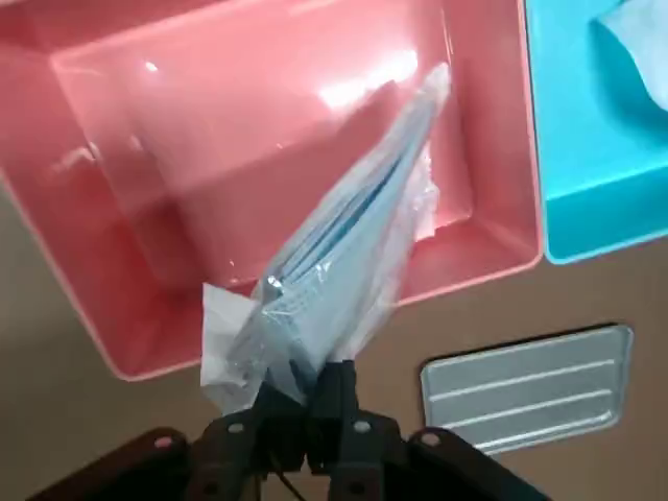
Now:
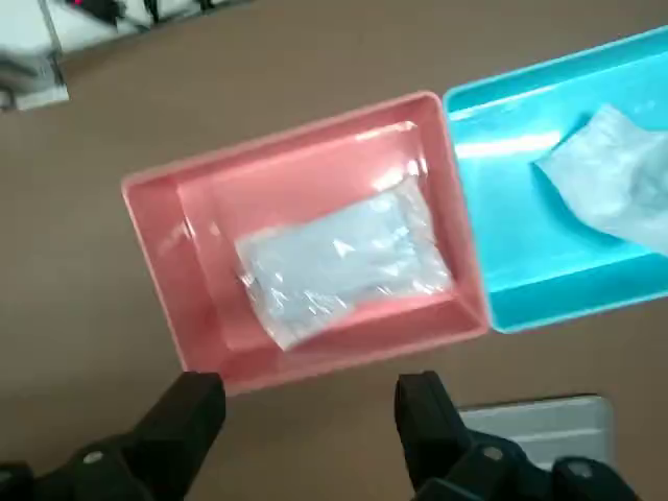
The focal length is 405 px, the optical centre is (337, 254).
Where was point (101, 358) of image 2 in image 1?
out of view
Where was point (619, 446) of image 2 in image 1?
[629, 376]
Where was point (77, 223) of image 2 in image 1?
out of view
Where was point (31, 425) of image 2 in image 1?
out of view
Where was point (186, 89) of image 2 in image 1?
out of view
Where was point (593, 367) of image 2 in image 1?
[617, 295]
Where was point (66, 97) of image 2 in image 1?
out of view
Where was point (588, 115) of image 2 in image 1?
out of view
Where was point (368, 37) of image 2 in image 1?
out of view
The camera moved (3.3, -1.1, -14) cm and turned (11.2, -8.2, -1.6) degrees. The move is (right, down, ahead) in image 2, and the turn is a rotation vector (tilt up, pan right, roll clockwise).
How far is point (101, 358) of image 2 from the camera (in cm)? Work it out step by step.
In image 1: out of view, so can't triangulate
Depth: about 54.4 cm
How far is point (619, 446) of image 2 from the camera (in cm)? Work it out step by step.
In image 1: (629, 376)
Lens distortion: small
Corrected for the turn = (629, 376) rotated by (-11.2, 8.2, 1.6) degrees = (757, 505)
Shift in x = 757 - 619 = 138 px
Pixels from centre = 757 - 337 = 420 px
Depth = (focal length * move right - pixels from centre * move ahead) / shift = (405 * 3.3 - 420 * (-14)) / 138 = (1336.5 - (-5880)) / 138 = 7216.5 / 138 = 52.3 cm
